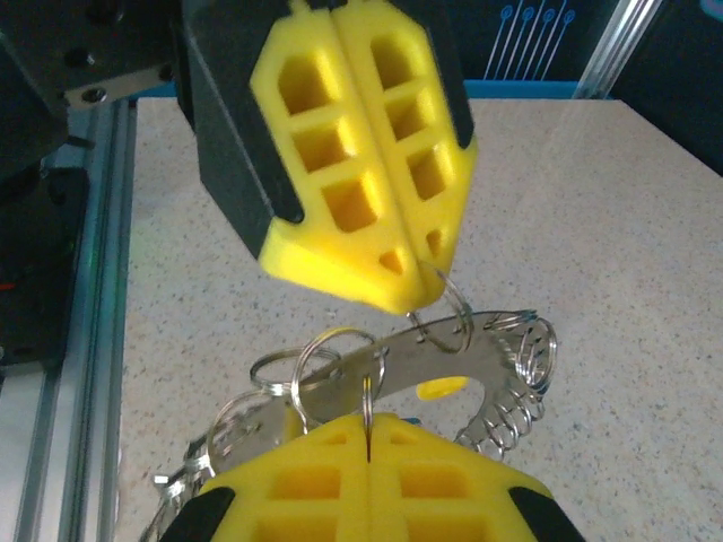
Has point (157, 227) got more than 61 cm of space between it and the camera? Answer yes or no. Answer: no
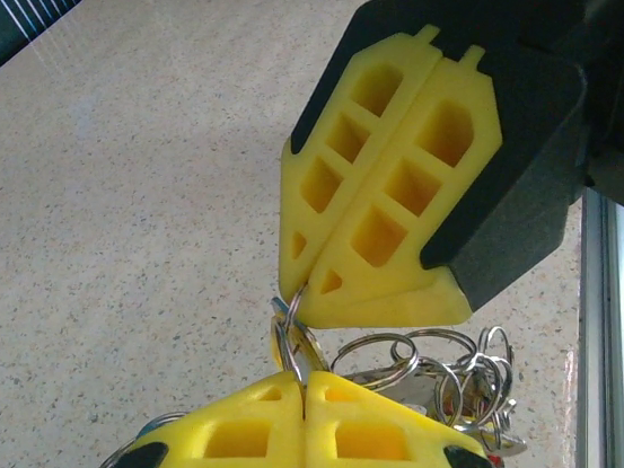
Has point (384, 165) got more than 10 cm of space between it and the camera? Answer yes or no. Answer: no
